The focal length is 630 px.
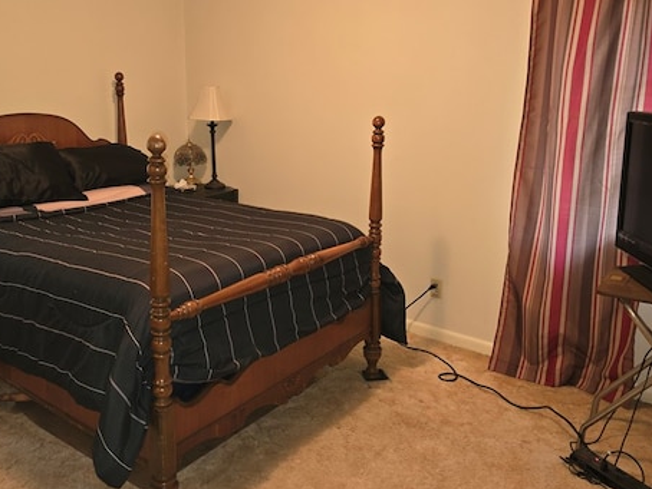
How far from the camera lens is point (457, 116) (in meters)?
3.41

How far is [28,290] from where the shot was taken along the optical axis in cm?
237

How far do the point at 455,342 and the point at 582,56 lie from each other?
1660 mm

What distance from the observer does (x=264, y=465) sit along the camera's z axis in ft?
8.08

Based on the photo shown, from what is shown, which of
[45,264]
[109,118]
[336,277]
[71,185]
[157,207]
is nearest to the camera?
[157,207]

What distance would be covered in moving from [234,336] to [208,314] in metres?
0.16

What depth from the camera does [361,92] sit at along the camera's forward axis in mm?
3738

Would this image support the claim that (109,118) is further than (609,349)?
Yes

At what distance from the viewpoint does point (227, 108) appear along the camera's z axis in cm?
436

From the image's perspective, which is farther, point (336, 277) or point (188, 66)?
point (188, 66)

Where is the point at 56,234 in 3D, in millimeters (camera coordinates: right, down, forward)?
(-1215, -45, 2738)

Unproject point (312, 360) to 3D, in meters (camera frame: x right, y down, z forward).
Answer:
(-0.06, 0.50, 2.74)

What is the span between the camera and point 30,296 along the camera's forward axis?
2.36 m

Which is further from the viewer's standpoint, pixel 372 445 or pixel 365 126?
pixel 365 126

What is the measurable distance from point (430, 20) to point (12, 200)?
2.40m

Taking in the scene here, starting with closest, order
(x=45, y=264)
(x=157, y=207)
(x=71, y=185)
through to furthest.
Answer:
(x=157, y=207), (x=45, y=264), (x=71, y=185)

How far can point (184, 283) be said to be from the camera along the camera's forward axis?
2.11m

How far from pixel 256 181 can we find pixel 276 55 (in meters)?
0.88

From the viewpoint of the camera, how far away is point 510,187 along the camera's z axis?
3.33m

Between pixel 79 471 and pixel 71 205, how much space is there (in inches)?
55.9

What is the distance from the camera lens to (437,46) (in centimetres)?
340

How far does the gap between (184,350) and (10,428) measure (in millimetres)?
1115

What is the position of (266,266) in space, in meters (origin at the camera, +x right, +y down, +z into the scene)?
(-0.23, 0.08, 2.42)
